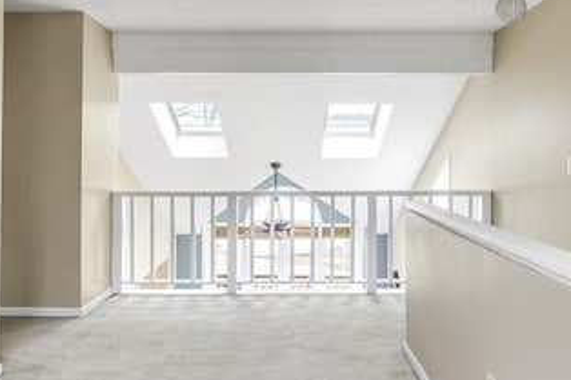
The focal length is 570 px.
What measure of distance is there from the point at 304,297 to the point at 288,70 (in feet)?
6.14

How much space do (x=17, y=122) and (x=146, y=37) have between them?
1216mm

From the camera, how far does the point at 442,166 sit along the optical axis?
653 centimetres

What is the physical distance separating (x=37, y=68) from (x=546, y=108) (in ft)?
11.8

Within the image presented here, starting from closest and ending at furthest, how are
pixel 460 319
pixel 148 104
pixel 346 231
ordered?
pixel 460 319, pixel 148 104, pixel 346 231

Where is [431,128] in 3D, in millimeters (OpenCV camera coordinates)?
(1672, -712, 6410)

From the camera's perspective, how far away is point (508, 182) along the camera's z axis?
4607mm

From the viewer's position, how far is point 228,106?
6.04 metres

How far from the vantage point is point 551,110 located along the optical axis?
12.3 feet

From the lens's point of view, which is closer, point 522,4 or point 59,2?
point 522,4

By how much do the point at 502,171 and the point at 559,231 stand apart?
44.4 inches

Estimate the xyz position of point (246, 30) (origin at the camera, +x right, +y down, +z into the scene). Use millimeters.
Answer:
(-311, -1302, 4578)

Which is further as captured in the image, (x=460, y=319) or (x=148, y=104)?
(x=148, y=104)

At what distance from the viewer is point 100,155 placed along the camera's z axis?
14.9ft

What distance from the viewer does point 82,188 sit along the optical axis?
4.19 metres

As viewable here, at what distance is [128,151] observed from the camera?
22.2 ft

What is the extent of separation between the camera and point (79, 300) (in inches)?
166

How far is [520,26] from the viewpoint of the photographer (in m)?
4.24

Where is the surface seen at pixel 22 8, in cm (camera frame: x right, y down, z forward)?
(-183, -128, 401)

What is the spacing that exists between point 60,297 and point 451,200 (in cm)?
349

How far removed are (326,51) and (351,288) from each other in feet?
6.73

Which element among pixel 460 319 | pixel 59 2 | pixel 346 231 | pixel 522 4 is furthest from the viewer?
pixel 346 231

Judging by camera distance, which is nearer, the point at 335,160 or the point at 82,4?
the point at 82,4
